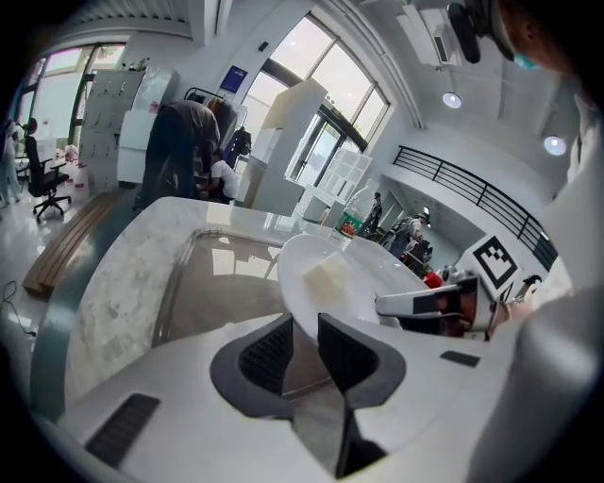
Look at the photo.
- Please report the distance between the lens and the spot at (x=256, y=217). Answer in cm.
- 37.5 cm
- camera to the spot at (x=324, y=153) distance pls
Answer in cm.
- 332.4 cm
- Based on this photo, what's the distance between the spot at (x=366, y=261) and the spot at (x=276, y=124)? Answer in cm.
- 184.5 cm
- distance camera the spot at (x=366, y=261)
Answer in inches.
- 20.2 in
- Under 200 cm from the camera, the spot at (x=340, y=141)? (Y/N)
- N
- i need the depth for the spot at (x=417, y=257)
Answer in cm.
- 278.3 cm
